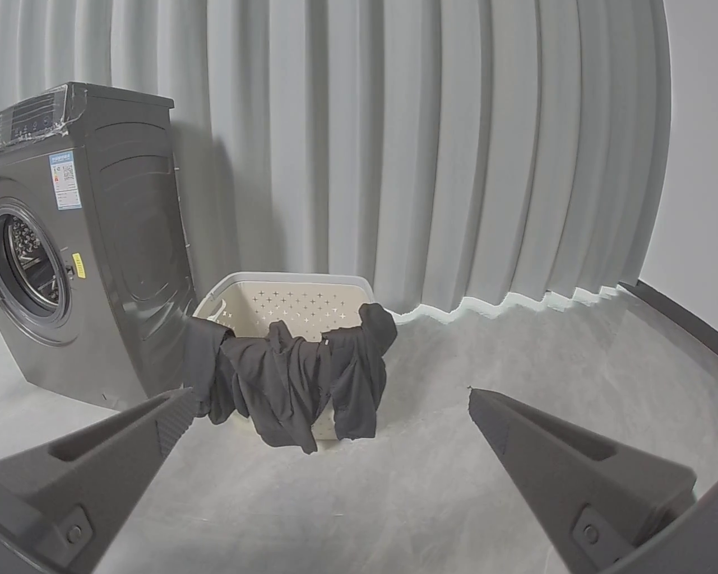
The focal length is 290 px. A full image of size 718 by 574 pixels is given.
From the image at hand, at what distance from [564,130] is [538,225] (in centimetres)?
40.7

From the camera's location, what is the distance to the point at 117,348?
54.4 centimetres

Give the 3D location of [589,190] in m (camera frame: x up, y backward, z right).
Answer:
(0.381, -1.045, 1.016)

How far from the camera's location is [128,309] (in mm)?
551

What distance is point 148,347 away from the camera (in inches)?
24.92

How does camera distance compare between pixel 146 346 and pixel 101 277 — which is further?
pixel 146 346

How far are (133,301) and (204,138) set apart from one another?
62.6 centimetres

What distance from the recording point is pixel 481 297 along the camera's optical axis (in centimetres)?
127.4

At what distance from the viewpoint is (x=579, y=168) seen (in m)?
1.01

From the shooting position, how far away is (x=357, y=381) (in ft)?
1.71

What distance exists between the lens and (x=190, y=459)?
0.61 meters

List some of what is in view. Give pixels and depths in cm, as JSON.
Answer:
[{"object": "clothes", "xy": [292, 381], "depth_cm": 53.8}, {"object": "basket", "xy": [288, 303], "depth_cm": 78.8}]

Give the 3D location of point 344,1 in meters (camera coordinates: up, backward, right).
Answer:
(0.898, -0.656, -0.019)

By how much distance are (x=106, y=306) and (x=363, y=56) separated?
989 millimetres

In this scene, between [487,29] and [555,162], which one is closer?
[487,29]

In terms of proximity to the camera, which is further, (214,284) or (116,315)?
(214,284)

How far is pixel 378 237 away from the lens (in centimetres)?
109.0

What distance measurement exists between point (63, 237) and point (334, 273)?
0.89m
